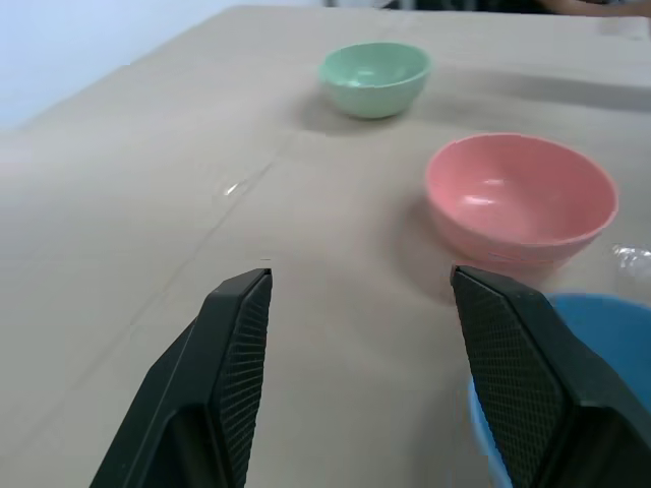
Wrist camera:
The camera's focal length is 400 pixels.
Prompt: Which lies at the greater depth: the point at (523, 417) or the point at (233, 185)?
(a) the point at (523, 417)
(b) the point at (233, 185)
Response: b

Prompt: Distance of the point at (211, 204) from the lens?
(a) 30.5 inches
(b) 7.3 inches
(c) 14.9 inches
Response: c

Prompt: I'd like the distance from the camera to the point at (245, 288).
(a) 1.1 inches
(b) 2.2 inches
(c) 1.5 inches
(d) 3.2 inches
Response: d

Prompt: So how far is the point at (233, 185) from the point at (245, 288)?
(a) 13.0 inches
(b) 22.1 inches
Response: a

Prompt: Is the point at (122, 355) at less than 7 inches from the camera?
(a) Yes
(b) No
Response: b

